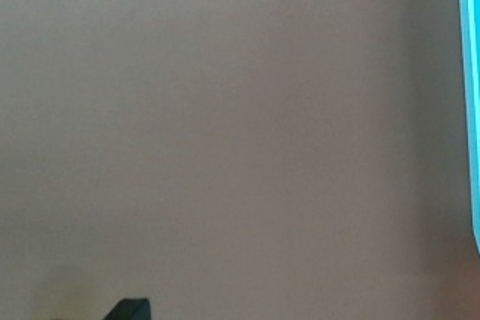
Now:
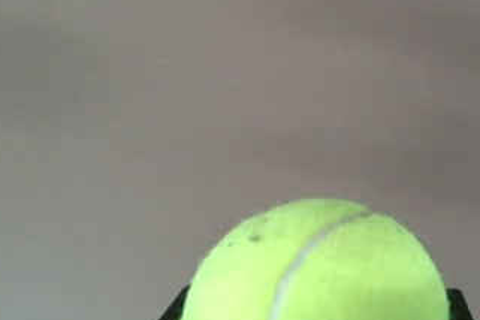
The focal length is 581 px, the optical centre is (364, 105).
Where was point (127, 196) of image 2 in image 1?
[105, 297]
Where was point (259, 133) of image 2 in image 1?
[178, 238]
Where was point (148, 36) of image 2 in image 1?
[101, 189]
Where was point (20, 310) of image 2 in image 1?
out of view
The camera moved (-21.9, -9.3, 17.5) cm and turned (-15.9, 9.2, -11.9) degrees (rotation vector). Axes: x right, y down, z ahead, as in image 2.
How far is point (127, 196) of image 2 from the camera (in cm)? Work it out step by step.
Same point in image 1: (105, 297)
Lens distortion: small
With the camera's turn undone = (105, 297) rotated by (15.9, -9.2, 11.9) degrees = (-23, 70)
Shift in x = -23 - 127 = -150 px
Pixels from centre = -23 - 364 = -387 px
Depth = (focal length × move right - pixels from centre × move ahead) / shift = (581 × (-21.9) - (-387) × 17.5) / (-150) = (-12723.9 - (-6772.5)) / (-150) = -5951.4 / (-150) = 39.7 cm
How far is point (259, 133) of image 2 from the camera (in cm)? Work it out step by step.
Same point in image 1: (178, 238)
Lens distortion: small
With the camera's turn undone = (178, 238) rotated by (15.9, -9.2, 11.9) degrees = (64, 25)
Shift in x = 64 - 259 = -195 px
Pixels from centre = 64 - 364 = -300 px
Depth = (focal length × move right - pixels from centre × move ahead) / shift = (581 × (-21.9) - (-300) × 17.5) / (-195) = (-12723.9 - (-5250)) / (-195) = -7473.9 / (-195) = 38.3 cm
